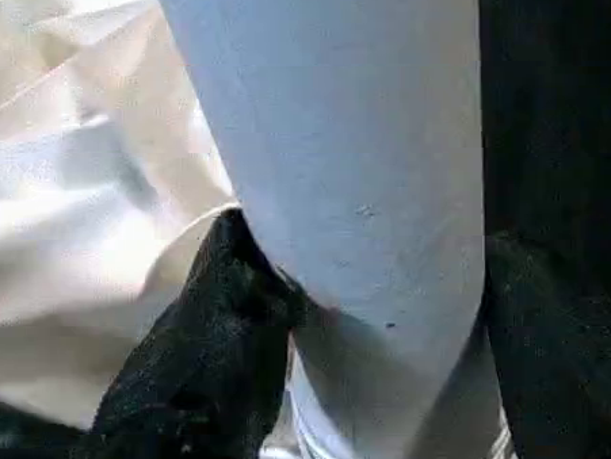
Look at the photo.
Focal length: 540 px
The leg at 340,102 appears at a camera distance of 0.061 metres.
Looking through the camera, the spot at pixel 438,257 is about 0.076 metres away.
The camera depth at the spot at pixel 350,96 is 0.060 metres.
The camera is separated from the spot at pixel 396,229 by 0.071 metres.
